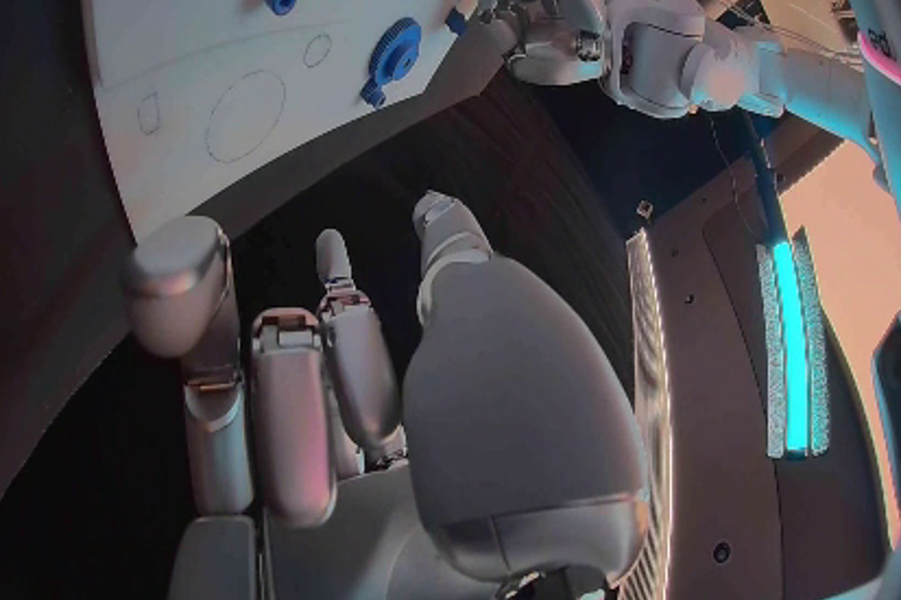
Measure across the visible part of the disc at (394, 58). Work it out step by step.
True span ≈ 6.0 cm
Opposite edges: (380, 87), (413, 20)
Apparent span = √((413 − 380)² + (87 − 20)²) = 75 px
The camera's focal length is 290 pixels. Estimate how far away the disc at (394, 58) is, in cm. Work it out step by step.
Distance = focal length × true span / apparent span = 290 × 6.0 / 75 = 23.2 cm
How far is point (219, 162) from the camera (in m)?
0.170
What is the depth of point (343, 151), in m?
0.362
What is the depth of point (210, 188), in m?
0.180
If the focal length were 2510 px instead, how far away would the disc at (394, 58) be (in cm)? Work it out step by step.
Distance = focal length × true span / apparent span = 2510 × 6.0 / 75 = 200.8 cm
